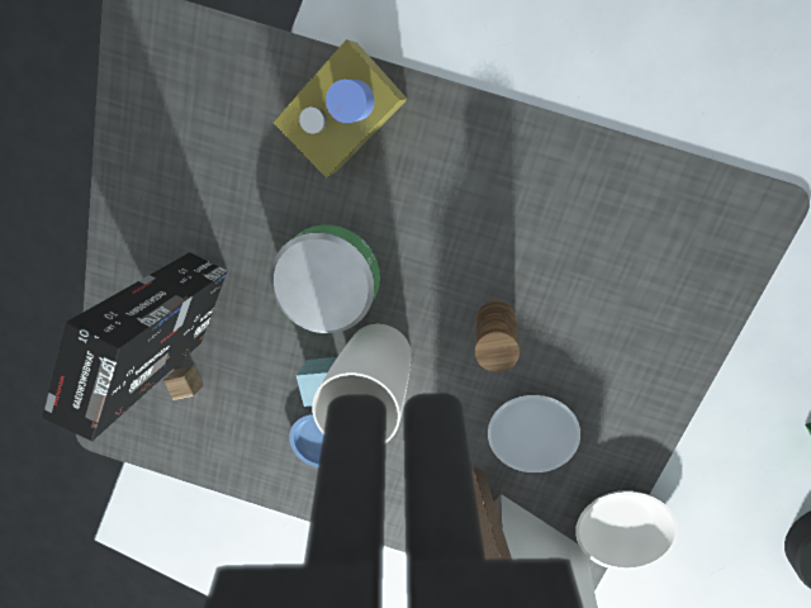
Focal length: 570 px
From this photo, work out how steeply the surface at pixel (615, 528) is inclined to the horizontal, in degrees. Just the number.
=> 0
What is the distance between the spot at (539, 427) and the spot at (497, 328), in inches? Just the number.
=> 5.3
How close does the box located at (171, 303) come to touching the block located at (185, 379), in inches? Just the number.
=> 1.0
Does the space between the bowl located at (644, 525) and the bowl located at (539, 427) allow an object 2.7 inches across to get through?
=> Nope
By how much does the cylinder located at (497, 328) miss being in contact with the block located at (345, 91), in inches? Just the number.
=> 6.3
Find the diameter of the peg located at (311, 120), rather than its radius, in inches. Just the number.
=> 0.7
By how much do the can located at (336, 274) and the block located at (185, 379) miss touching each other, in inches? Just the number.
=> 4.9
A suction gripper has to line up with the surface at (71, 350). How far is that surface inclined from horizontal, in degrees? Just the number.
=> 0
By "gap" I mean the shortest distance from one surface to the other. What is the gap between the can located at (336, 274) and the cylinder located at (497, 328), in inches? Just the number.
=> 3.4
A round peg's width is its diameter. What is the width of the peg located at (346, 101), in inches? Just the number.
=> 1.1
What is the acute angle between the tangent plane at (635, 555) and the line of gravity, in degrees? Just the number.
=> 40
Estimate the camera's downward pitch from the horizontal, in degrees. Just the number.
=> 68
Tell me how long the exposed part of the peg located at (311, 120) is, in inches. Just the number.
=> 0.4
